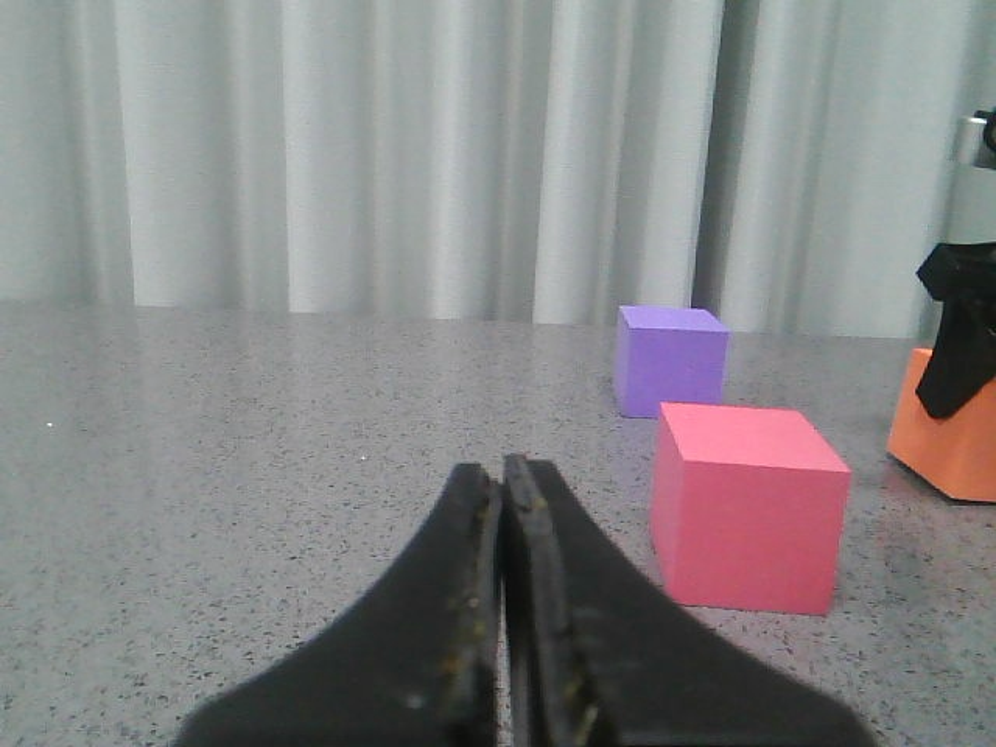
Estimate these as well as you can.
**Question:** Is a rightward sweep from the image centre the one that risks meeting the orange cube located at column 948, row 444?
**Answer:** yes

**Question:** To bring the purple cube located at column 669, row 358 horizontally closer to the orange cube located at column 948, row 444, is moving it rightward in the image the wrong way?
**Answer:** no

